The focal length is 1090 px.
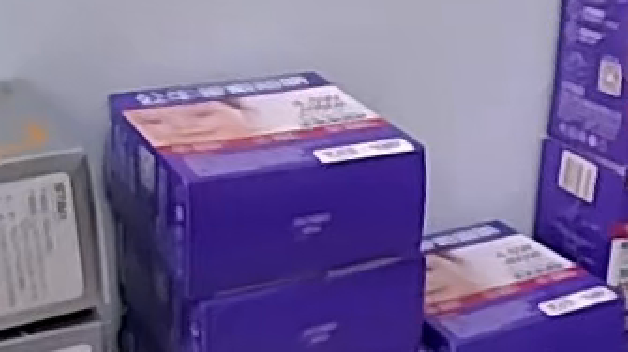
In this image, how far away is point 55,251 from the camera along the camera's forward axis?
37.8 cm

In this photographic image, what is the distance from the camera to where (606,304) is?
0.51 metres

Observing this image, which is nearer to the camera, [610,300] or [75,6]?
[610,300]

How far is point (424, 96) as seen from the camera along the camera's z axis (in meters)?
1.03

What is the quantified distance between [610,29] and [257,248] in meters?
0.22

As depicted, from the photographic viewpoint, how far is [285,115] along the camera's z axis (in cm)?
45.1

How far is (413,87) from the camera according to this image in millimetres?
1021

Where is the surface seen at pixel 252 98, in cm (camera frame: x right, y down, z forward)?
(-2.6, -3.3, 46.6)

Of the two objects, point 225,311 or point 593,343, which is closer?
point 225,311

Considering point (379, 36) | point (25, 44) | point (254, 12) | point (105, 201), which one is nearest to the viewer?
point (105, 201)

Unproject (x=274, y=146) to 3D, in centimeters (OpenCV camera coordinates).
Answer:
(-1.5, -1.1, 41.7)

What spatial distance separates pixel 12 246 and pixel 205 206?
6.7 cm

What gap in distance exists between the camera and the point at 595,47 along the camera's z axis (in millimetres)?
535

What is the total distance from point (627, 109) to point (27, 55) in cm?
36.2

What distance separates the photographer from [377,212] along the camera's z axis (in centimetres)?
42.0

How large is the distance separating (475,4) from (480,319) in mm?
611

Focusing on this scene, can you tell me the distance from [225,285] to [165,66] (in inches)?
17.40

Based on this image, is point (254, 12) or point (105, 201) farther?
point (254, 12)

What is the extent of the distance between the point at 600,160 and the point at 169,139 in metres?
0.23

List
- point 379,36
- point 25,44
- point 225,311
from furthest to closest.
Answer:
point 379,36 > point 25,44 > point 225,311

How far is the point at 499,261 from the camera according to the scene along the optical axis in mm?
544

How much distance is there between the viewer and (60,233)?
375 mm

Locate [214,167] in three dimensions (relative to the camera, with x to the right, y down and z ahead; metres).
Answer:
(-0.036, -0.003, 0.393)
